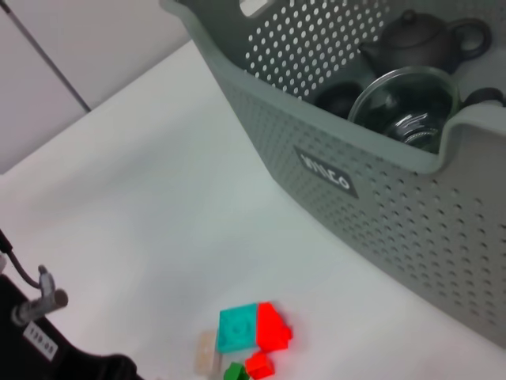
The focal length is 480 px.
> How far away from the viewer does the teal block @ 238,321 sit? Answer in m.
Depth: 0.356 meters.
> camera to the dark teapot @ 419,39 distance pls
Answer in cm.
The camera is 42.8 centimeters from the dark teapot @ 419,39.
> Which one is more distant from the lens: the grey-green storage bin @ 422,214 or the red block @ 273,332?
The more distant is the red block.
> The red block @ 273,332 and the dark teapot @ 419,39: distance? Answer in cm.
It's about 28.4 centimeters.
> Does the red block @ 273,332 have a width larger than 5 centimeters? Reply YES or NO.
NO
